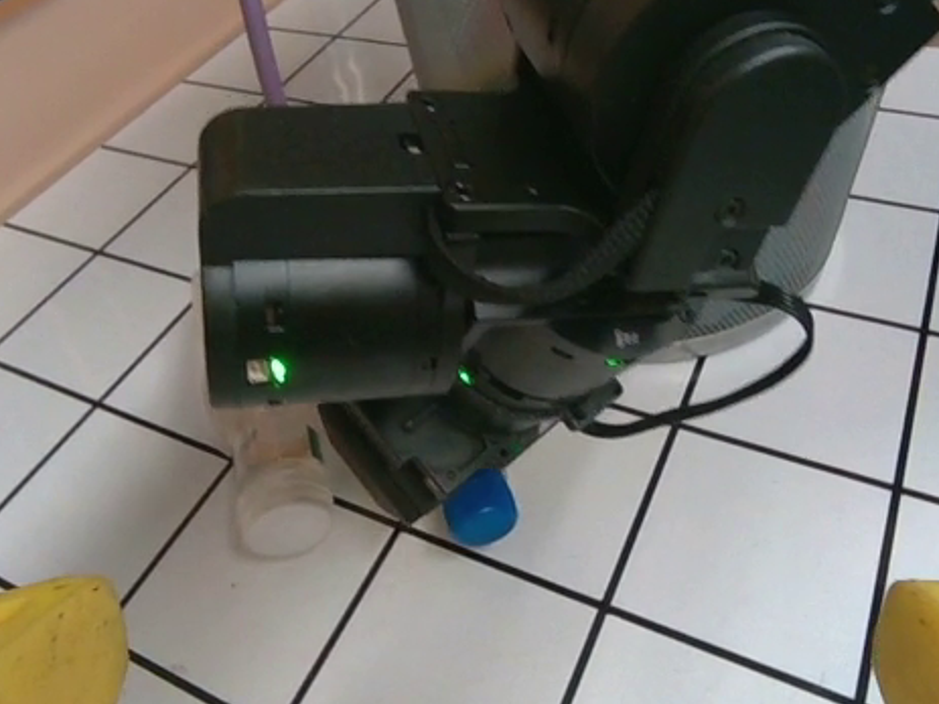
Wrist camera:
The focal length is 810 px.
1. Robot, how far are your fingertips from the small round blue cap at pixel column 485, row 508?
about 9.5 inches
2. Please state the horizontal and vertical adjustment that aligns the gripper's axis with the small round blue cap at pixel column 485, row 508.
0.1 inches to the left and 5.6 inches down
